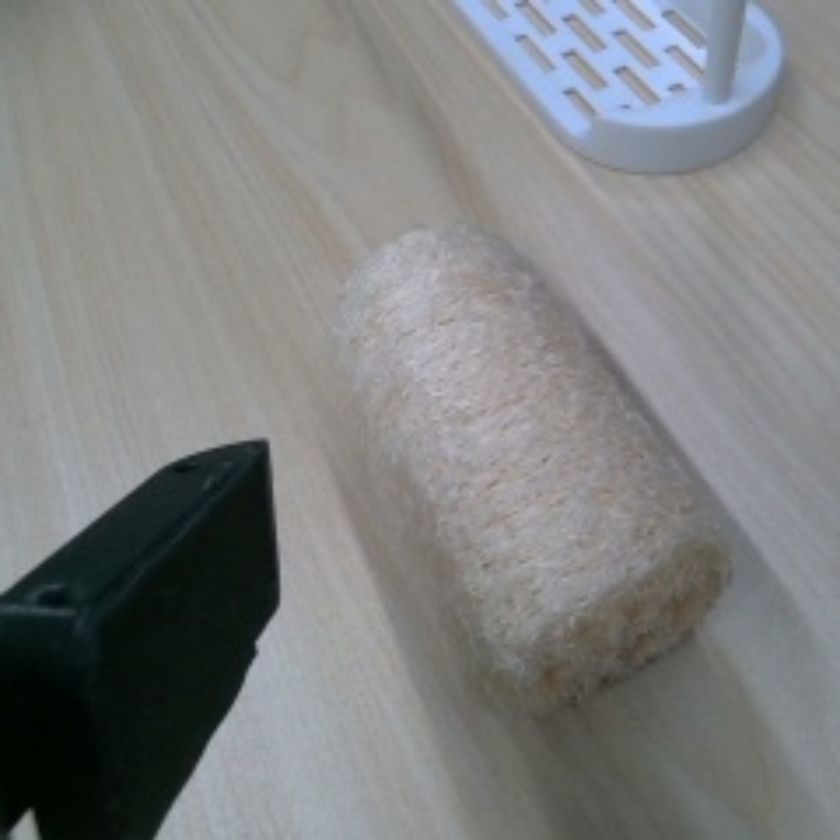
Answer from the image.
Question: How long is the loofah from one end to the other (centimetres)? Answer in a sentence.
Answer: Measured along its longest side, the loofah is about 8.9 cm.

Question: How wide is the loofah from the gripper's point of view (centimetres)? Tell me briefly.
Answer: In reality, the loofah is 4.3 cm wide.

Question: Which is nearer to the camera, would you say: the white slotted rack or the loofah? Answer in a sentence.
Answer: Comparing the white slotted rack with the loofah, the nearer to the camera is the loofah.

